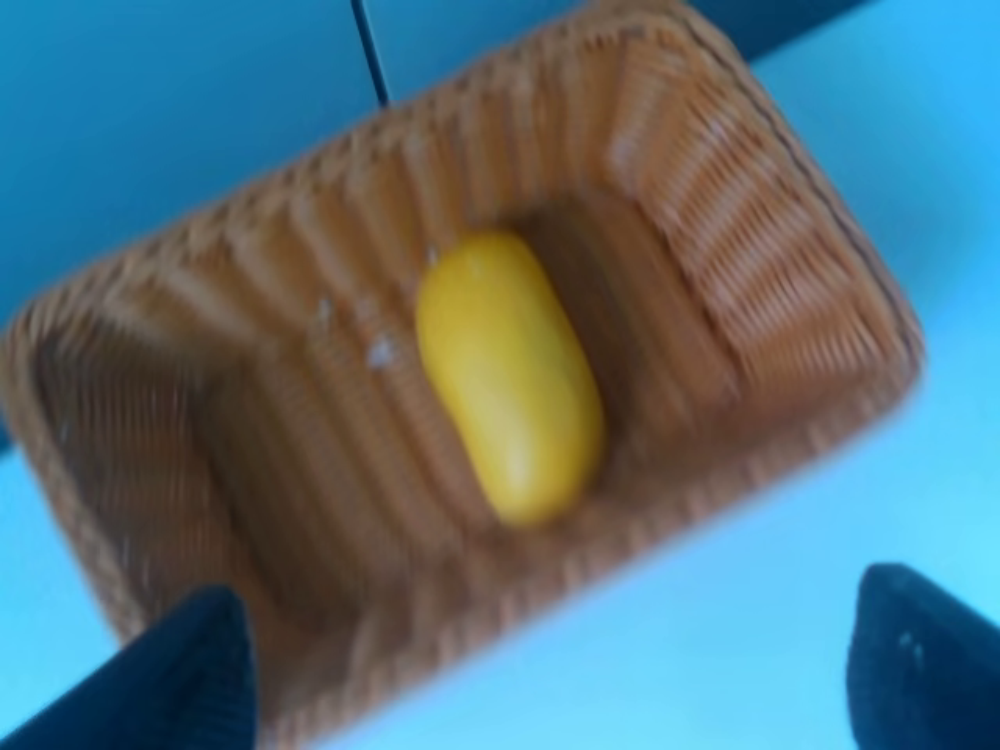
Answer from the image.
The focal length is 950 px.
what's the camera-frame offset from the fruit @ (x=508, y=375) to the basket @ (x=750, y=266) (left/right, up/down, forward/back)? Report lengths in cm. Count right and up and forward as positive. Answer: +10.0, +4.5, +1.0
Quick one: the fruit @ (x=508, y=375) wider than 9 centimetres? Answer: No
